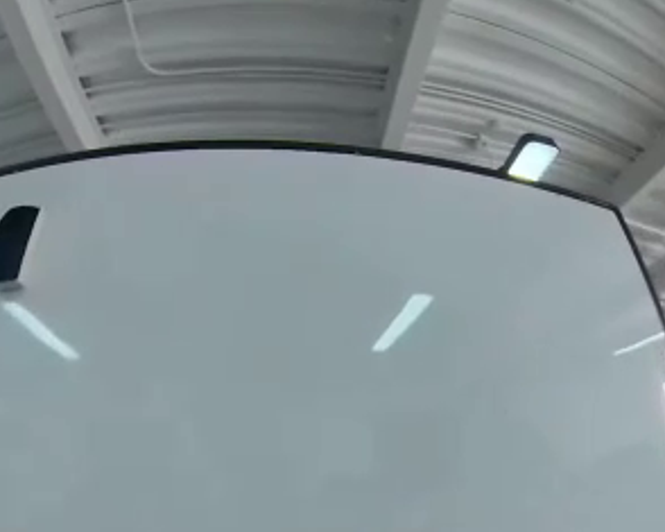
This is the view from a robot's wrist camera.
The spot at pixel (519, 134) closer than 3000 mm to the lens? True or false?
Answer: true
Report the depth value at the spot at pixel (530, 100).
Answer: about 1780 mm
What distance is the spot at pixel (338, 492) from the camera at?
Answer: about 282 mm
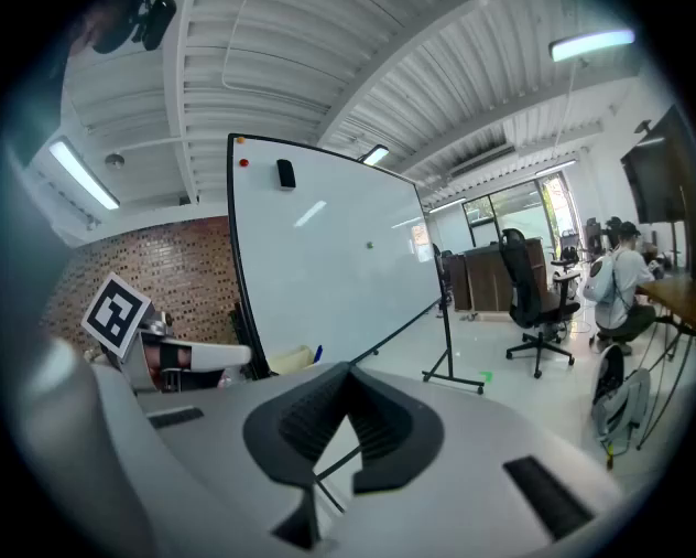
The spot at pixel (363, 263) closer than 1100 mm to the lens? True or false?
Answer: true
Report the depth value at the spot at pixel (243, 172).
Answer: about 446 mm
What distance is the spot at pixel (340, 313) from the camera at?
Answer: about 610 mm
